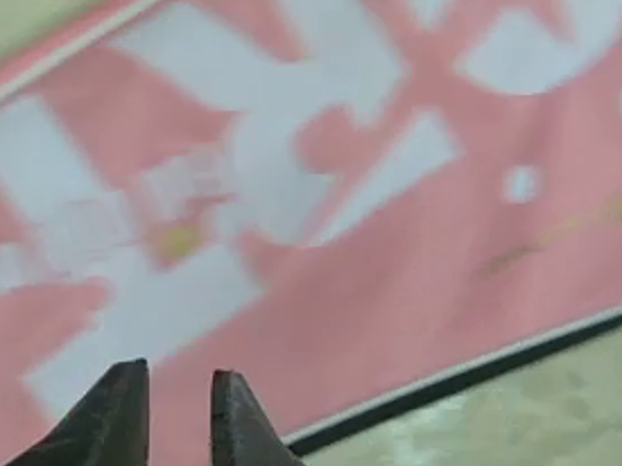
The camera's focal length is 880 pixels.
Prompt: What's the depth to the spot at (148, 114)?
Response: approximately 31.5 cm

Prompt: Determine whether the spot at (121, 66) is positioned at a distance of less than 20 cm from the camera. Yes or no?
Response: no

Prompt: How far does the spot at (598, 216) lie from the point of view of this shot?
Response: approximately 38.0 cm

